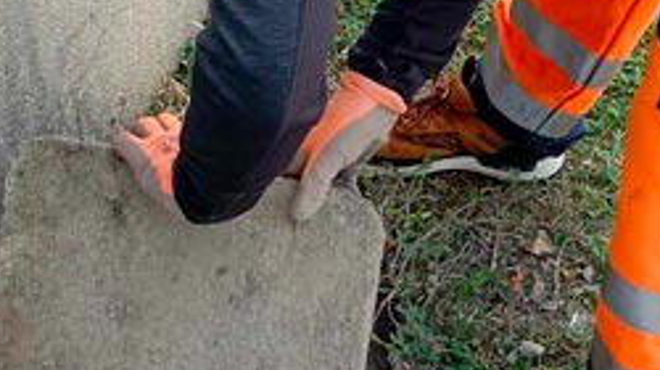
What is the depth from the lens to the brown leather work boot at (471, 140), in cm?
277.5
